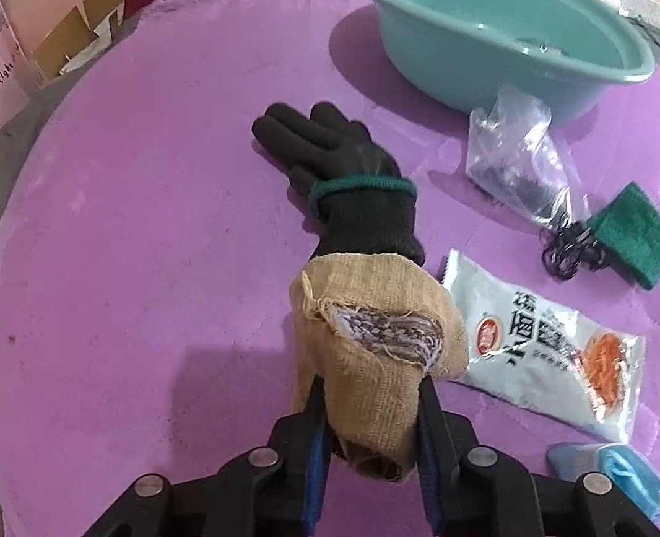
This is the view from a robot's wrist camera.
Question: Determine whether the tan burlap pouch located at x=376, y=347 is positioned at a distance of less than 200 mm from the camera. (Y/N)
Answer: Y

Question: How far does the camera sit from point x=449, y=402? Use millimetres.
Answer: 180 mm

Question: which is nearer, point x=451, y=313 or point x=278, y=378
Answer: point x=451, y=313

